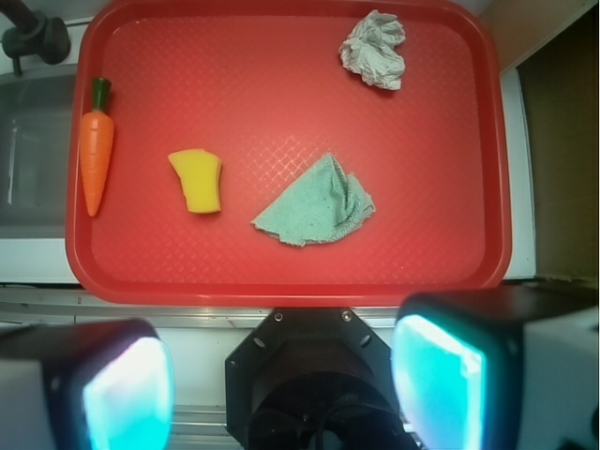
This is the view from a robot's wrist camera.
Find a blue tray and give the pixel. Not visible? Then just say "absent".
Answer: absent
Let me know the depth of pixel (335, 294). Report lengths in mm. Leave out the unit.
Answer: 275
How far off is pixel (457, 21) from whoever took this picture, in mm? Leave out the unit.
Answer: 302
